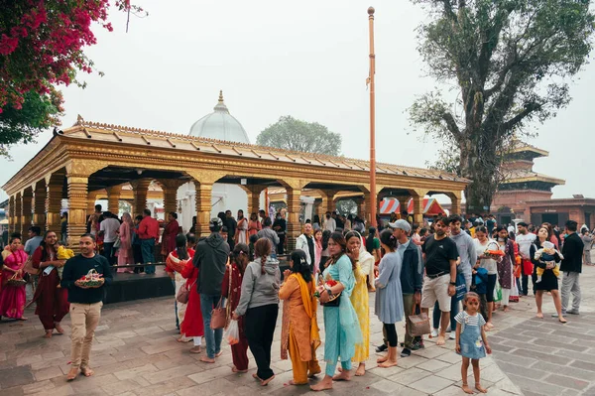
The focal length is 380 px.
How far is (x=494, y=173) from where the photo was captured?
2038cm

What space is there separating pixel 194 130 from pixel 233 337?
26185 millimetres

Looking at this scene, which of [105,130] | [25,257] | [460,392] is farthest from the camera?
[105,130]

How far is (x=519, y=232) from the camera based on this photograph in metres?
9.20

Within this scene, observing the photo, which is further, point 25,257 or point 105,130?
point 105,130

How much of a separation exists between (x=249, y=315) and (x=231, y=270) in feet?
2.24

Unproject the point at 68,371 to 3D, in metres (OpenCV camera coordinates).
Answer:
(-2.74, 2.08, 4.52)

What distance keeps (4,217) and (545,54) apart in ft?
133

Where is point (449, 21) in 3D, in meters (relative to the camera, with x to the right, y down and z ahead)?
(7.73, -8.96, 19.14)

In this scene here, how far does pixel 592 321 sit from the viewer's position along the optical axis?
21.9ft

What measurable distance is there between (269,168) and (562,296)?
796 centimetres

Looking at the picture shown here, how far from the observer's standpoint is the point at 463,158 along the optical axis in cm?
2014

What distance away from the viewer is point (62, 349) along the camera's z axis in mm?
5352

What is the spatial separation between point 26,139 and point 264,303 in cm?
1532

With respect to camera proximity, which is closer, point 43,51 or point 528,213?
point 43,51

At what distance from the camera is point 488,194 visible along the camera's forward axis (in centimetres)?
2014

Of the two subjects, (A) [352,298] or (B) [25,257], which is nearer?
(A) [352,298]

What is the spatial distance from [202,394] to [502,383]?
10.6 ft

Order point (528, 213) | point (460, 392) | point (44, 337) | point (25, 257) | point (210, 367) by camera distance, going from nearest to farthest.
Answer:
point (460, 392), point (210, 367), point (44, 337), point (25, 257), point (528, 213)

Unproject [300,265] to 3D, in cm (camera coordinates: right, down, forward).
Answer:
(4, 71, 399)

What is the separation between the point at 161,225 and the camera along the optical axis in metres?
15.8

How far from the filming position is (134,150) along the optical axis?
9.12m

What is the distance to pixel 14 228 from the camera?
17.5m
